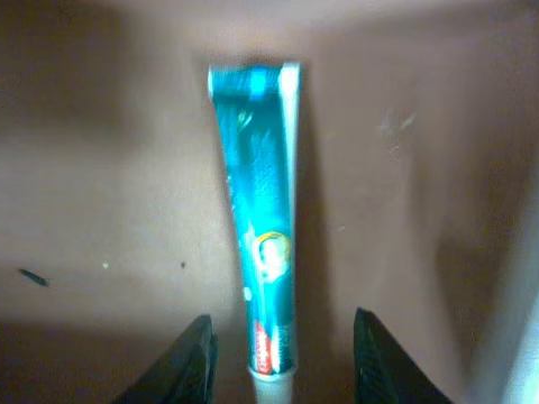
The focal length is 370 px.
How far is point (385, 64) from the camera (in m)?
0.145
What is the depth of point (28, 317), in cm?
17.8
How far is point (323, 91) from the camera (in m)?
0.148
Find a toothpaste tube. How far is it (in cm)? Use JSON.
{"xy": [254, 91], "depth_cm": 13.9}
